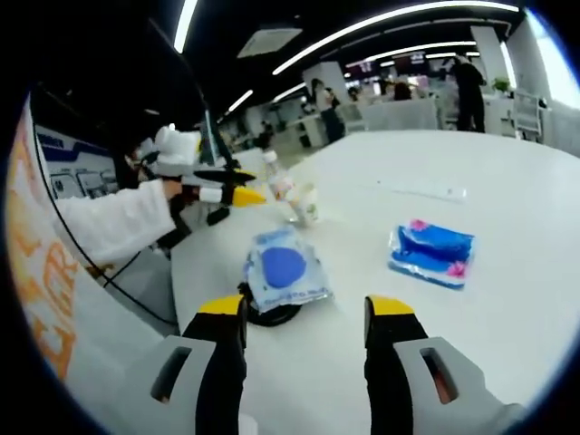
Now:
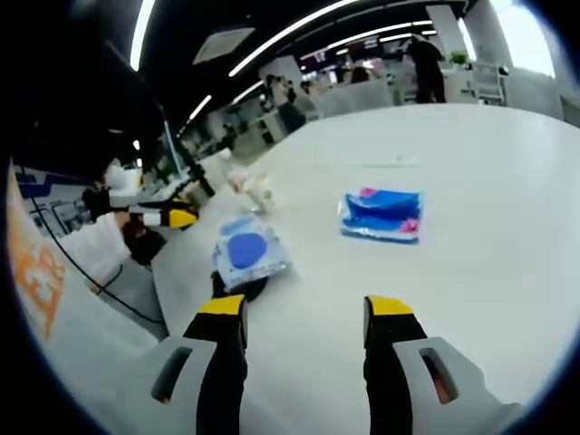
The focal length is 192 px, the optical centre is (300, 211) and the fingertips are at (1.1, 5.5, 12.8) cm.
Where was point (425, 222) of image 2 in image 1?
[475, 269]
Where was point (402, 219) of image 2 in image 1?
[451, 261]
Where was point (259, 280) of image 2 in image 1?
[295, 305]
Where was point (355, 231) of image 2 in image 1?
[404, 267]
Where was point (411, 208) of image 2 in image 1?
[462, 252]
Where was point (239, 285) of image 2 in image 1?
[274, 308]
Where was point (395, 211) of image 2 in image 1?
[446, 253]
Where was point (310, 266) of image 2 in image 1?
[352, 299]
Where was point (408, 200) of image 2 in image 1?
[460, 244]
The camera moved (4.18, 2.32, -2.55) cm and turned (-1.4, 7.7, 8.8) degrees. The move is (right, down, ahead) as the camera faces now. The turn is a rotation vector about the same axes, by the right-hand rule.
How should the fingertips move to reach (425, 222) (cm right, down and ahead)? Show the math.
Same point in image 1: (475, 269)
Lens distortion: too large to triangulate
Depth ≈ 24.3 cm
Right of the camera ≈ 18.6 cm
Down from the camera ≈ 1.7 cm
From the fingertips = (right, down, depth) - fingertips = (18.6, 1.7, 24.3) - (1.1, 5.5, 12.8) = (17.5, -3.8, 11.5) cm
Between the fingers? no
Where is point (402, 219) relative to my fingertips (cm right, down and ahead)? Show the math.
Same point in image 1: (451, 261)
Lens distortion: too large to triangulate
Depth ≈ 26.1 cm
Right of the camera ≈ 15.4 cm
Down from the camera ≈ 1.2 cm
From the fingertips = (right, down, depth) - fingertips = (15.4, 1.2, 26.1) - (1.1, 5.5, 12.8) = (14.3, -4.3, 13.3) cm
Between the fingers? no
